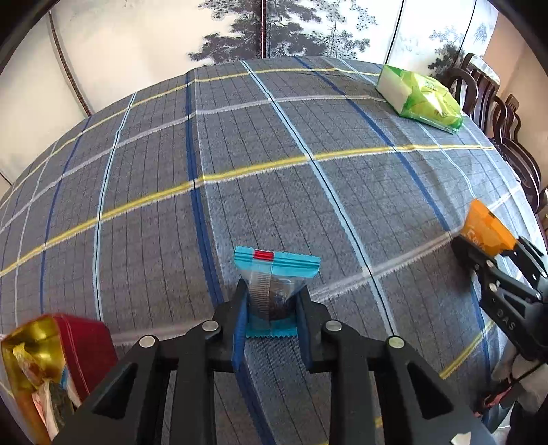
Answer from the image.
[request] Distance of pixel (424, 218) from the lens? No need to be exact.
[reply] 16 cm
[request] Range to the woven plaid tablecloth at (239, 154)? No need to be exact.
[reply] 18 cm
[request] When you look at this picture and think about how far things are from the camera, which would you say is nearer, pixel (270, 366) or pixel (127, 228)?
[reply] pixel (270, 366)
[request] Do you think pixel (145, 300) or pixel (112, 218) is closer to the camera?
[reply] pixel (145, 300)
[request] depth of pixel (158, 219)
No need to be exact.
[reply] 15 cm
